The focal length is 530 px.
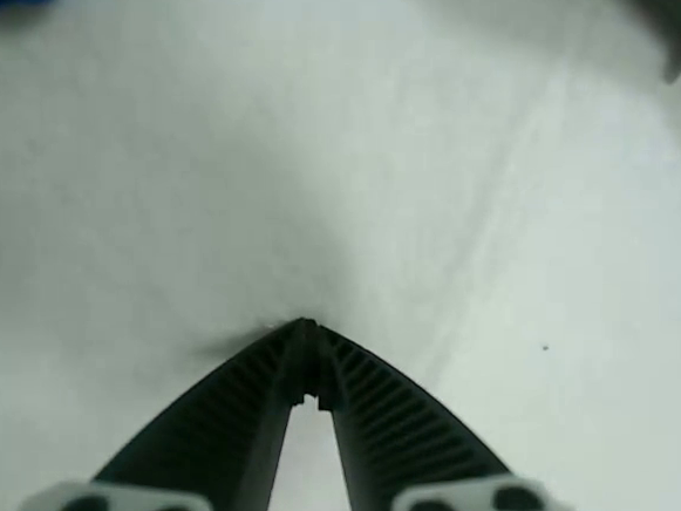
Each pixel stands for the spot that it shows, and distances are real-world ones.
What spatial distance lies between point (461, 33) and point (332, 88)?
0.03 meters

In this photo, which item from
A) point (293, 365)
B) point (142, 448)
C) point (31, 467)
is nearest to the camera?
point (142, 448)

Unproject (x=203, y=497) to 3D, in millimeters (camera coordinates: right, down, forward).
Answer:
(-20, 35, 76)

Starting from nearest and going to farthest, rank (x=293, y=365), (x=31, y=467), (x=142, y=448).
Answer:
1. (x=142, y=448)
2. (x=293, y=365)
3. (x=31, y=467)

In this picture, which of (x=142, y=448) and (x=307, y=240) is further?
(x=307, y=240)

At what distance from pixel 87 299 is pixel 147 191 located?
32 mm

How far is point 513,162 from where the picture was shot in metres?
0.13

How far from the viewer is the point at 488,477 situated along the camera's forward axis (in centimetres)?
8.1

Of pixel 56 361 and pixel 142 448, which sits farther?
pixel 56 361

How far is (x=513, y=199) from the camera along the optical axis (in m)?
0.14

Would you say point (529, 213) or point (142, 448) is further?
point (529, 213)

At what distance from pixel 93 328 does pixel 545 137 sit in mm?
124

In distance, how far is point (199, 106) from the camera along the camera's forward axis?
0.401ft

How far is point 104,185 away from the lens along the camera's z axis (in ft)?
0.41

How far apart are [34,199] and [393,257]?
88 mm

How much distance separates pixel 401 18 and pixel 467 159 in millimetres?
37

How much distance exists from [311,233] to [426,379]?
0.06 m

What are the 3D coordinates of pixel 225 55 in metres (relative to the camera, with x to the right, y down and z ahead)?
(-0.026, -0.045, 0.120)

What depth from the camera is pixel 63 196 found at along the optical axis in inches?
4.90

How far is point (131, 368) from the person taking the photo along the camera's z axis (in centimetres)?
14.0

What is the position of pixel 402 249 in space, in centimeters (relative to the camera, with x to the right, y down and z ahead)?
(1.6, -0.2, 13.8)

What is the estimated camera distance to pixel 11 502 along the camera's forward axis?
0.490ft

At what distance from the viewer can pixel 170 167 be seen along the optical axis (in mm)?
125
